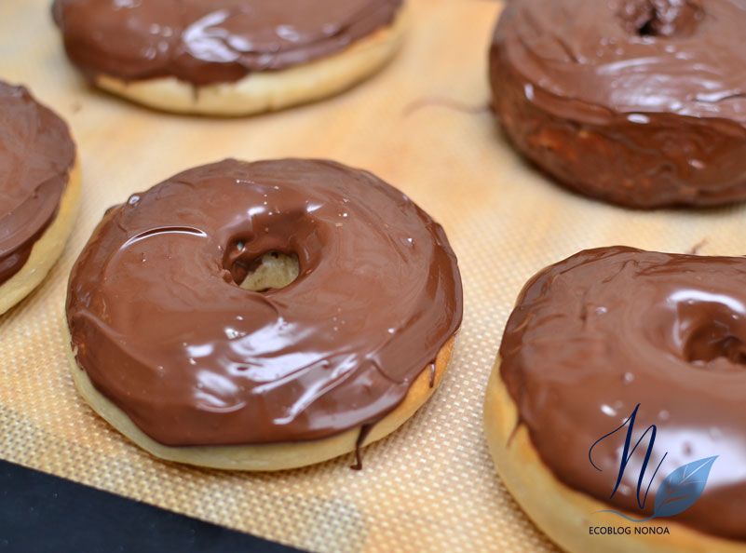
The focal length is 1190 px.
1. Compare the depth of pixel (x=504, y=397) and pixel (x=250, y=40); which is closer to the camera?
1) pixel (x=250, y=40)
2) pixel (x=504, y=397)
2)
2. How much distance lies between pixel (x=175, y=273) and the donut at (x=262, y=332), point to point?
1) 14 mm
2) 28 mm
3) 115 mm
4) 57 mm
2)
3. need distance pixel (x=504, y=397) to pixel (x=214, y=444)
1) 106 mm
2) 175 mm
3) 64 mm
3)
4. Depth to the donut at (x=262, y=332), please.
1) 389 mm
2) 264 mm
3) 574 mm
2)
